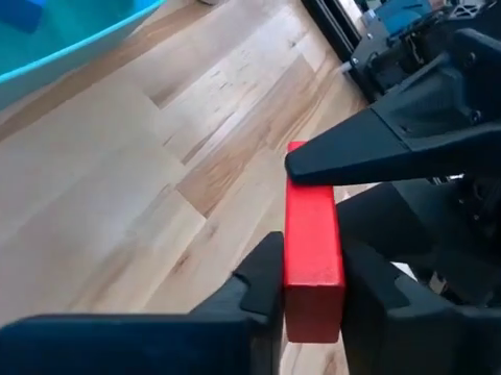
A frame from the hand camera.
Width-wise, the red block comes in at 1.5 cm.
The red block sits 8.4 cm from the camera.
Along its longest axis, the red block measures 4.3 cm.
